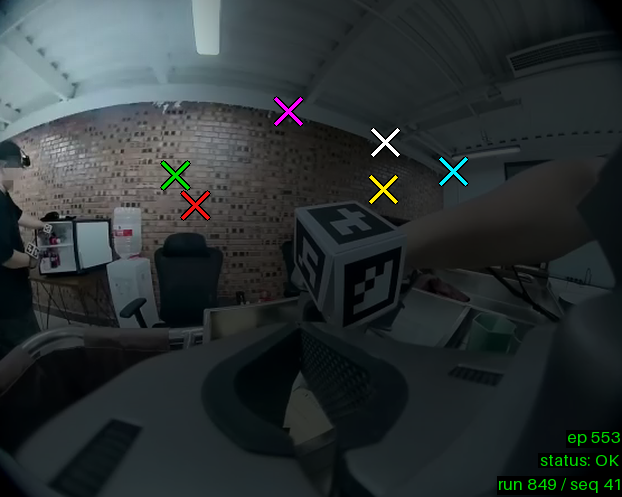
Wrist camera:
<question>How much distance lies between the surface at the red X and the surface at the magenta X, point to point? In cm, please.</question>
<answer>Approx. 202 cm</answer>
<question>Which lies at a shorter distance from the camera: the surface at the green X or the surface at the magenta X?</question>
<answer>The surface at the green X</answer>
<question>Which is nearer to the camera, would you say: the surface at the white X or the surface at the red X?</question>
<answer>The surface at the red X</answer>
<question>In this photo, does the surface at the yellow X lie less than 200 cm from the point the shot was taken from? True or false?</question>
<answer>False</answer>
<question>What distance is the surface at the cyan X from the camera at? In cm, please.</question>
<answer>Approx. 405 cm</answer>
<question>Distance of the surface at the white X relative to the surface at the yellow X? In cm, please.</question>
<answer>Approx. 103 cm</answer>
